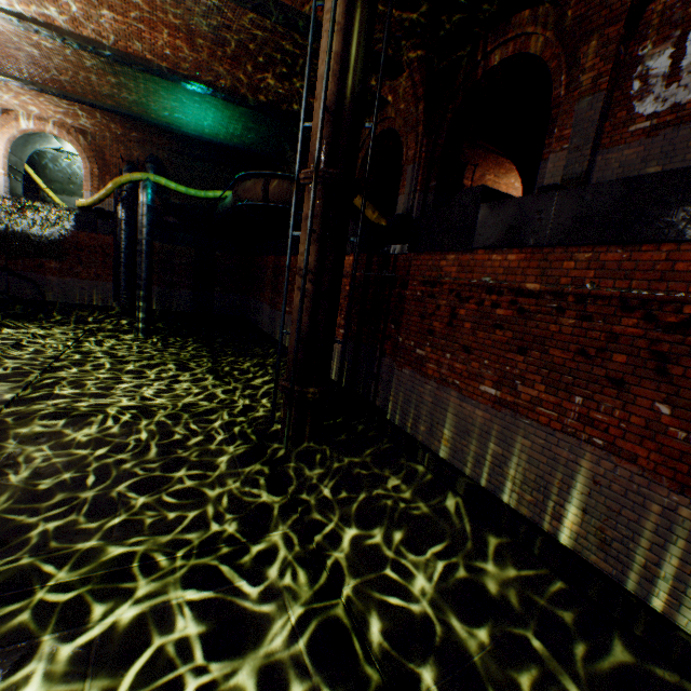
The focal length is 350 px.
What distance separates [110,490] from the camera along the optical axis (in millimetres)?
5727

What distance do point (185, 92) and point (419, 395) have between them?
567 inches

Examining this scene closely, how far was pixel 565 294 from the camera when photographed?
4.30 m

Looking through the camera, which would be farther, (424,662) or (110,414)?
(110,414)

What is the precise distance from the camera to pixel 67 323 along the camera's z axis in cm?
1608

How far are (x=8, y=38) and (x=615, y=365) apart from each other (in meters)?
18.6

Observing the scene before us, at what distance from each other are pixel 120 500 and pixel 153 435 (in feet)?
7.43

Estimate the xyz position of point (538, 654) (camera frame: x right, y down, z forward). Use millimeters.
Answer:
(1879, 3016, 3369)

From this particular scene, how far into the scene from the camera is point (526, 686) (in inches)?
126

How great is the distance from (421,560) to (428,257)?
497 centimetres

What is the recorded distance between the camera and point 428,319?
650 centimetres

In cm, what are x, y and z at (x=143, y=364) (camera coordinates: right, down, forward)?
(-716, 67, 1223)

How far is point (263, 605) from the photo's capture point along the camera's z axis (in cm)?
405

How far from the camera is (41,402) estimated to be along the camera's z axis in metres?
8.24

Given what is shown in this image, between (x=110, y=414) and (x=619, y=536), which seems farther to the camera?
(x=110, y=414)

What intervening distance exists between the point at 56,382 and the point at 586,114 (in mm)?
13645

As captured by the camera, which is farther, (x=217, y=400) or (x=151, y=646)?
(x=217, y=400)

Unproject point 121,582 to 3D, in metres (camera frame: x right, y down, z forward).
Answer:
(-2.57, 2.72, 3.96)

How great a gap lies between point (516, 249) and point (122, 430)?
8.46 meters

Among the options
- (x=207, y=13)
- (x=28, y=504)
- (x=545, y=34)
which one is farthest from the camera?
(x=207, y=13)

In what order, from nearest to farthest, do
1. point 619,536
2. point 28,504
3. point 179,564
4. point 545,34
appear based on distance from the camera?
point 619,536 → point 179,564 → point 28,504 → point 545,34

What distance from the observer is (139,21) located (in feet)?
30.8

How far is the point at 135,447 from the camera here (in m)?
7.11
